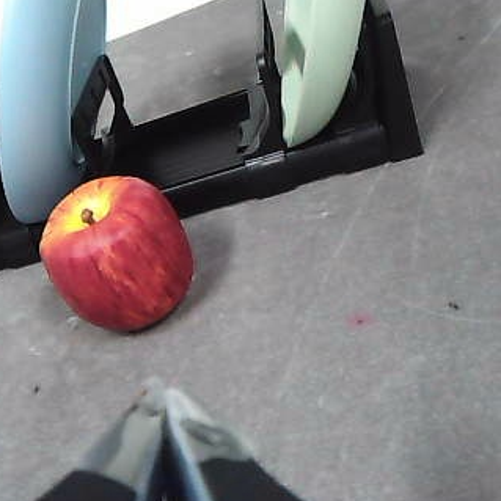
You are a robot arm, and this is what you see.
Would the apple at <117, 253> have to shift to the right or to the left to be centred horizontally in the shot?
right

Is the apple at <117, 253> narrow enough to fit between fingers that open to 1.2 inches? Write 1 for yes and 0 for no.
0

